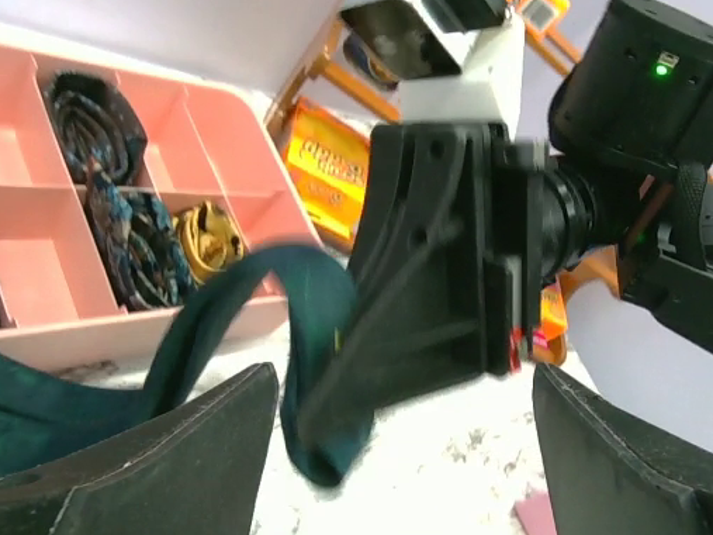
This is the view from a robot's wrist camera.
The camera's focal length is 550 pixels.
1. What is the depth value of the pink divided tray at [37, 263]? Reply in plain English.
The pink divided tray at [37, 263] appears at a camera distance of 40.7 cm.
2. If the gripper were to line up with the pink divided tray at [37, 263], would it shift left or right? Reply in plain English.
To grasp the pink divided tray at [37, 263], the jaws have to slide left.
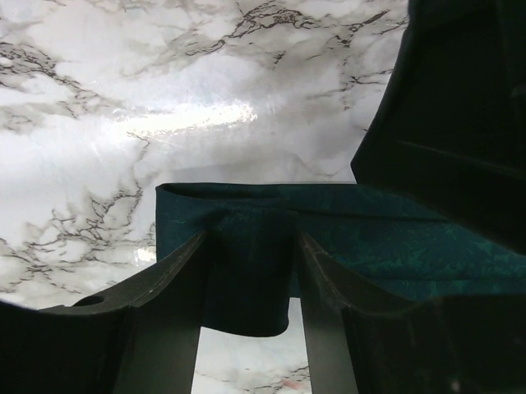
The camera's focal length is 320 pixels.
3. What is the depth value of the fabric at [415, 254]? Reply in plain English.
The fabric at [415, 254] appears at a camera distance of 17.6 cm.
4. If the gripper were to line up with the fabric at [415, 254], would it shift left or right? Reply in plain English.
To grasp the fabric at [415, 254], the jaws have to slide right.
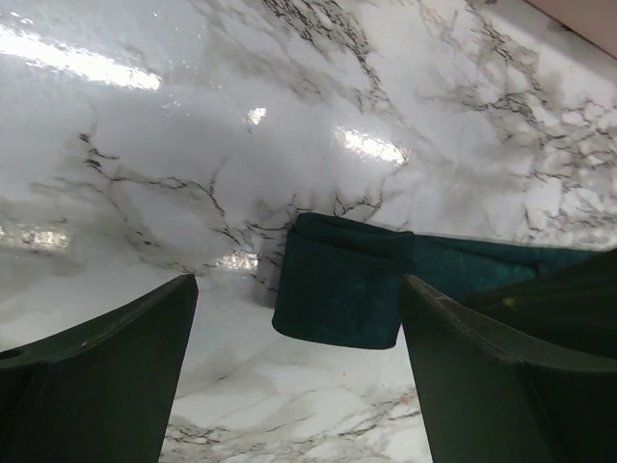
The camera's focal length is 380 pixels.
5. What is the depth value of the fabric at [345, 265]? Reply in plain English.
The fabric at [345, 265] appears at a camera distance of 17.6 cm.
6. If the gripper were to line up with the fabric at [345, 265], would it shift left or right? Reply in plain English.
To grasp the fabric at [345, 265], the jaws have to slide right.
